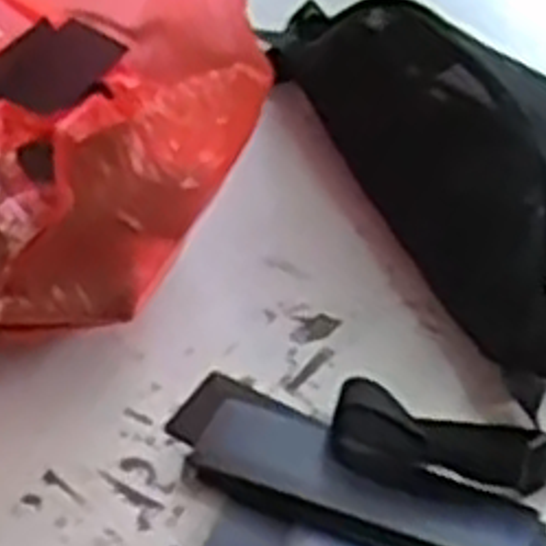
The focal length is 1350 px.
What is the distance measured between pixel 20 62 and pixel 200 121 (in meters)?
0.196

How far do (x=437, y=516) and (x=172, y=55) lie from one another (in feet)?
1.224

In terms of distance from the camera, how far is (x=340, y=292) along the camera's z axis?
72.5 centimetres

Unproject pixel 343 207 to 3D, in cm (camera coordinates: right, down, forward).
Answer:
(4.0, -3.8, 77.3)

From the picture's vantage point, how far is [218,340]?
69.4cm

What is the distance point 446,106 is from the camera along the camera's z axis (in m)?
0.748

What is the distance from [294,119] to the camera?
0.807m

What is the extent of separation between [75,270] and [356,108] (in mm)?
244

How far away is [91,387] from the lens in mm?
657

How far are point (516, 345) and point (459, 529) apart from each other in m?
0.125

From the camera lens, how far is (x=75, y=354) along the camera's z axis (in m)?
0.666

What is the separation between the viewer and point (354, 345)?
0.692 metres

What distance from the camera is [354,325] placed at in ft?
2.314

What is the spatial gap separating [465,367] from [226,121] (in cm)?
17.1

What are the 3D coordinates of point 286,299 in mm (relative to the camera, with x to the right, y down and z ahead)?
(7, 14, 720)

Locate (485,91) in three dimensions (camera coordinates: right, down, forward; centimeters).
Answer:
(11.3, -9.7, 72.5)

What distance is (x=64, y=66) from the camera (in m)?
0.811
